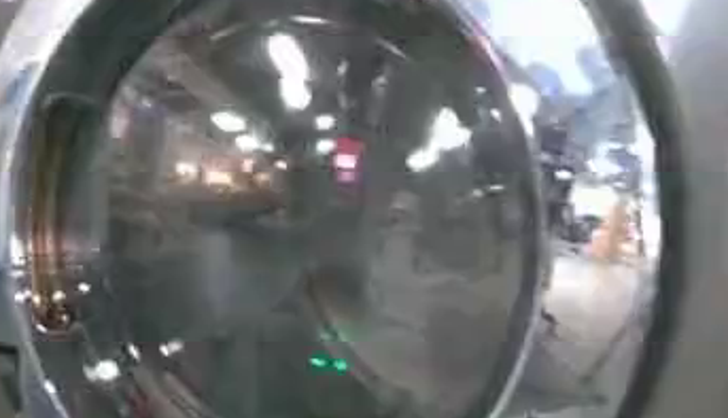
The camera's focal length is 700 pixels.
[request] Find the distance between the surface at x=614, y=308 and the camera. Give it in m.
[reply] 0.416 m.
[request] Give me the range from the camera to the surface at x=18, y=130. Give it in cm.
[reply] 52.9 cm from the camera.
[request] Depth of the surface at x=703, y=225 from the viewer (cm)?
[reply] Depth: 42.3 cm.
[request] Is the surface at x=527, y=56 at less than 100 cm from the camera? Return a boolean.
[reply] true
